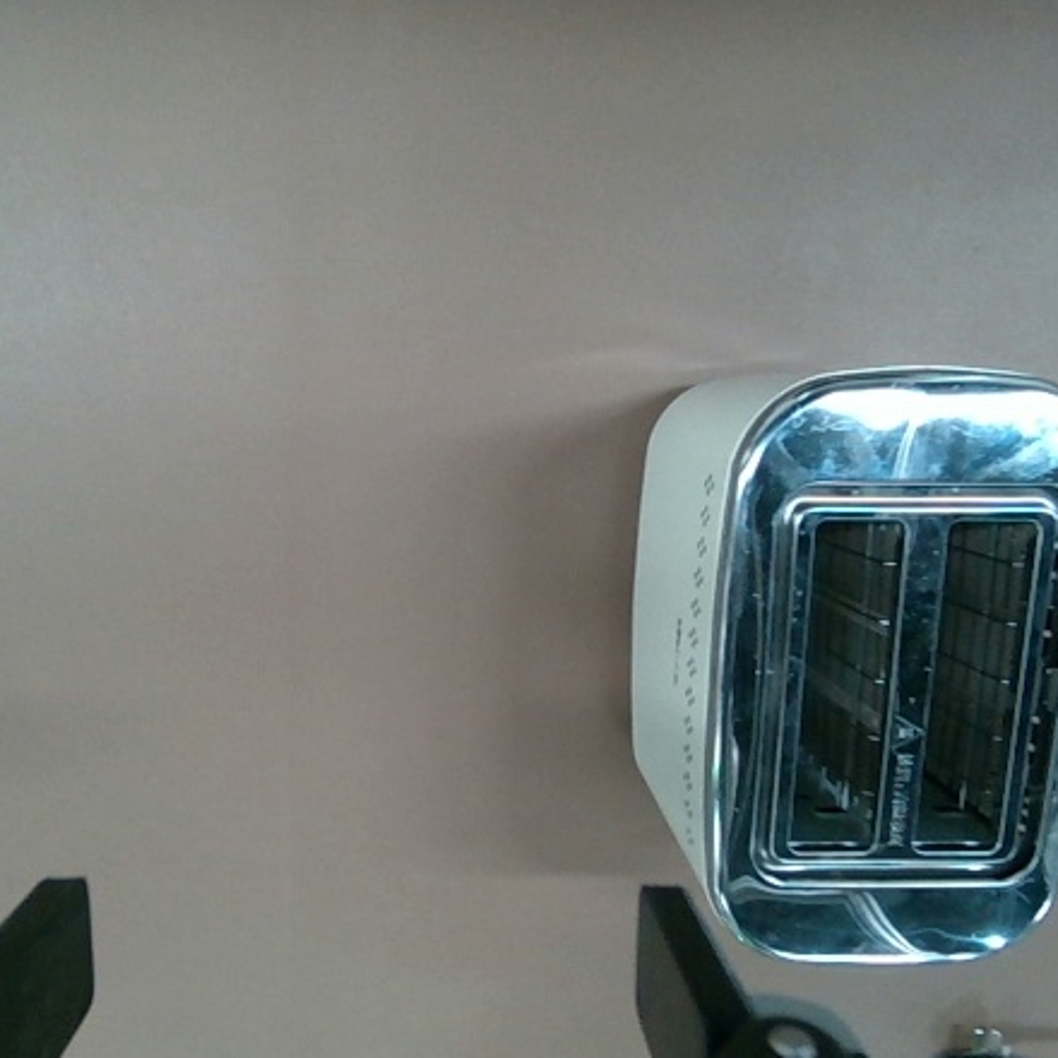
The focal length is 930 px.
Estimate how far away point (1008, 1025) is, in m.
0.59
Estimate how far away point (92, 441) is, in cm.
52.7
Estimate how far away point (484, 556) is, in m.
0.54
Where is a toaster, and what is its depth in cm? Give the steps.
Position in the image: (874, 549)
Endpoints: (872, 371), (872, 960)
Size in the image = 960 - 371 = 589 px
Real size: about 24.0 cm
Depth = focal length * real size / size in the image = 930 * 24.0 / 589 = 37.9 cm
